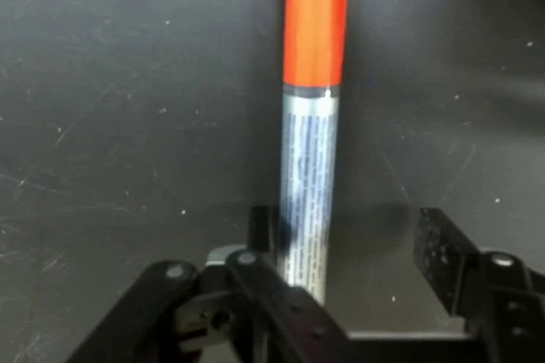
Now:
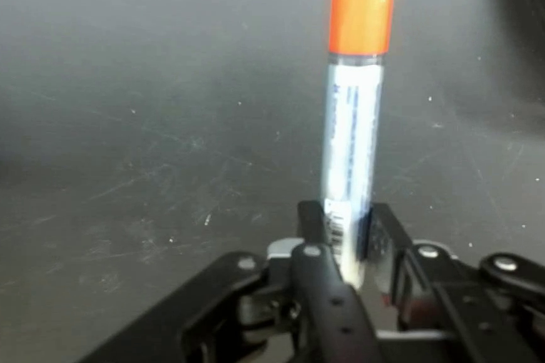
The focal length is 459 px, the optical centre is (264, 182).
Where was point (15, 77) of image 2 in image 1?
out of view
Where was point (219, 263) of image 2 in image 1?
on the gripper
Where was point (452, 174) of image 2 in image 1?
[360, 194]
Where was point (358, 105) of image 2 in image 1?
moved
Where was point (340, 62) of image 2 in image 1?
moved
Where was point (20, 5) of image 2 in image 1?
out of view
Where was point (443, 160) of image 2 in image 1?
[344, 172]
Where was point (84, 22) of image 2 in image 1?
out of view
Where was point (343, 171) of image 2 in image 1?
moved
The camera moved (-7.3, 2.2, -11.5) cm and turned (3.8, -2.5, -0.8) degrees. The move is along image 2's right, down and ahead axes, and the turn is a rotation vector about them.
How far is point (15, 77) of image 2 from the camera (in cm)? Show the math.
Match in image 1: out of view, so can't triangulate
Depth by eye ~ 27.5 cm
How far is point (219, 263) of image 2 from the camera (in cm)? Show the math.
Match in image 1: it moves with the camera, so can't triangulate
Depth by eye ~ 12.0 cm
